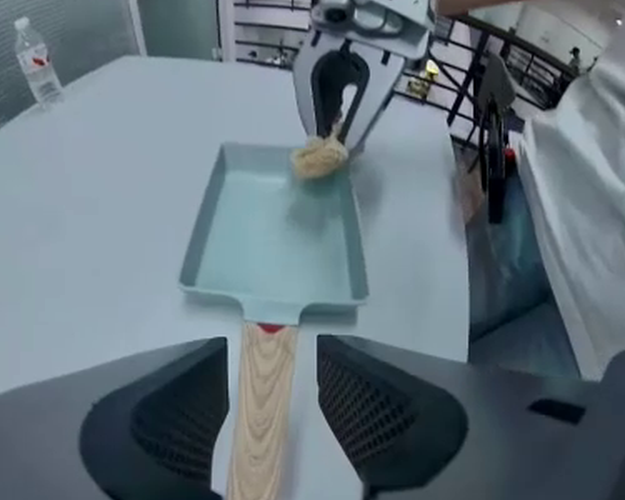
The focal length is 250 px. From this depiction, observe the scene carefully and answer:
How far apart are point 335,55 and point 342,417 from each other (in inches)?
10.15

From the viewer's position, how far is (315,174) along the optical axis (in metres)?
0.217

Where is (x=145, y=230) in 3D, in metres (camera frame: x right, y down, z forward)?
(-0.184, -0.018, 0.240)

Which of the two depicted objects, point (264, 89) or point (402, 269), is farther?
point (264, 89)

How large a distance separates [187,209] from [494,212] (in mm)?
394

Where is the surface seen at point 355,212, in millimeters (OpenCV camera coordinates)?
(46, -39, 263)

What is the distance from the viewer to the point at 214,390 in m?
0.083

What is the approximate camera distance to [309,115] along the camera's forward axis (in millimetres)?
216

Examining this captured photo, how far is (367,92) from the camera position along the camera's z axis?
191 millimetres

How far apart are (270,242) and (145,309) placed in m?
0.140

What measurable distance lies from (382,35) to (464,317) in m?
0.280

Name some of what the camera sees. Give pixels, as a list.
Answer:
- bottle label [40,65]

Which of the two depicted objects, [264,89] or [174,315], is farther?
[264,89]

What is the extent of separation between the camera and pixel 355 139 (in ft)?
0.689

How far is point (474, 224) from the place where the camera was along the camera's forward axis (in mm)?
385

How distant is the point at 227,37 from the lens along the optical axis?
1.498 m

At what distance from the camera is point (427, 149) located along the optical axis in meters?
0.407

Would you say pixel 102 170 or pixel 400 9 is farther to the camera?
pixel 102 170
